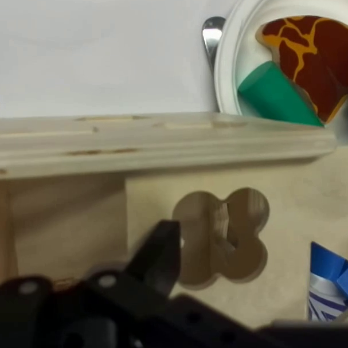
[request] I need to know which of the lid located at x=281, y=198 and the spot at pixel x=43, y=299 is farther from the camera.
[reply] the lid located at x=281, y=198
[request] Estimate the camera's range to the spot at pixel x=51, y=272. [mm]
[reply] 274 mm
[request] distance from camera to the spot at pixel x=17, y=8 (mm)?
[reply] 244 mm
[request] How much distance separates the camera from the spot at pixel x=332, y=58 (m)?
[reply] 0.286 m
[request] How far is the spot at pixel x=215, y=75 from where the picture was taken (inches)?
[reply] 10.7 in
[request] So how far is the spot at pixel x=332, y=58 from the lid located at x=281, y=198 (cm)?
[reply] 16.2 cm
